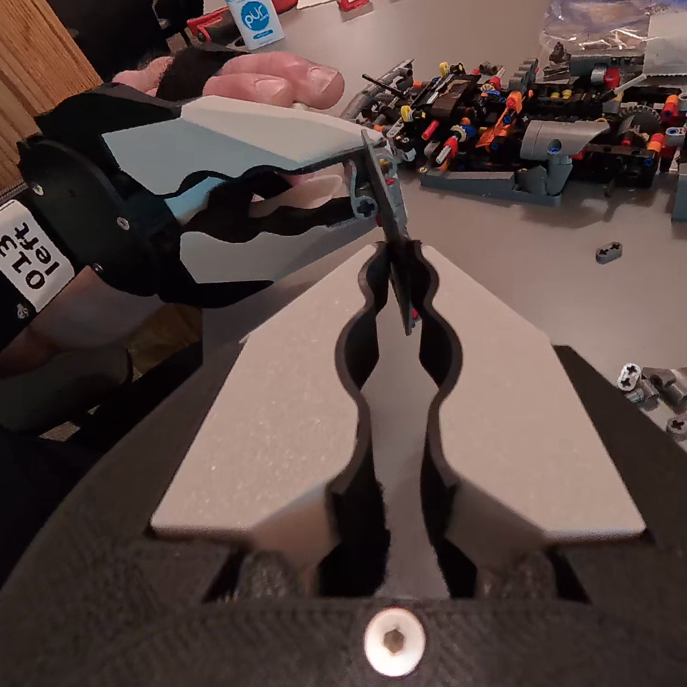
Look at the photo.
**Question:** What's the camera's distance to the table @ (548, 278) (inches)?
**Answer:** Roughly 10.8 inches

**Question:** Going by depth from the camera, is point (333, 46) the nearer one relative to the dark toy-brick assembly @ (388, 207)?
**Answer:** No

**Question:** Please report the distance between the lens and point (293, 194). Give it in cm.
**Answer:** Roughly 21.0 centimetres

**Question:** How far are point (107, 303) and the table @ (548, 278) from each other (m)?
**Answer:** Roughly 0.310 metres

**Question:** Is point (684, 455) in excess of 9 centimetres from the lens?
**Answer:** No

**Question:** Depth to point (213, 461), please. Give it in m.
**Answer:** Roughly 0.076 metres

